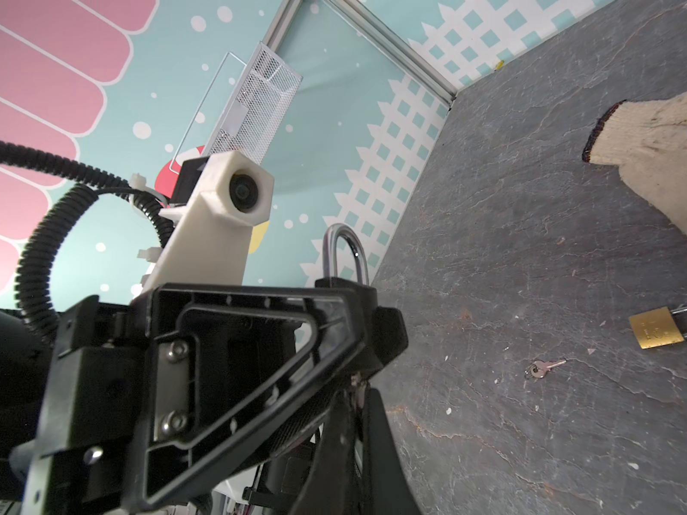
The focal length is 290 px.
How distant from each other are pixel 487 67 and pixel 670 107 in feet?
1.513

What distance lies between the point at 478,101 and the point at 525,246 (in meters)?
0.378

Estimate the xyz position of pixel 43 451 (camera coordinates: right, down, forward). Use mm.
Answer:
(-88, 53, 91)

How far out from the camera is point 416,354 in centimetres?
43.6

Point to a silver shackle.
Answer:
(344,254)

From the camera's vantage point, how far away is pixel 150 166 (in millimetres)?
594

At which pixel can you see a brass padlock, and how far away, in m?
[657,329], 0.199 m

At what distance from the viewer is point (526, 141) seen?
40.4 cm

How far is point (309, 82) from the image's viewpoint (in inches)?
25.77

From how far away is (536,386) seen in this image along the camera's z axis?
269 millimetres

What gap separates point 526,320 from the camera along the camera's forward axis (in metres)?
0.302

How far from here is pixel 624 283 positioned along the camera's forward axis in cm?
23.6

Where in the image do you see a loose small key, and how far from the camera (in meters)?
(543, 368), 0.267 meters

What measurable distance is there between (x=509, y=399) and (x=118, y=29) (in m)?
0.840

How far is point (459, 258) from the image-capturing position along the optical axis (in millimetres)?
436

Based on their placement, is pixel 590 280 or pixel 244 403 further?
pixel 590 280

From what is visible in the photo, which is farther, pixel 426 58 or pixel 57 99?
pixel 426 58

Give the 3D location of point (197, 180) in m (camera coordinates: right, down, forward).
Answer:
(-0.077, -0.039, 0.156)

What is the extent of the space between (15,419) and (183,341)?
0.305 feet

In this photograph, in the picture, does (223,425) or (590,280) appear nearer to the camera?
(223,425)
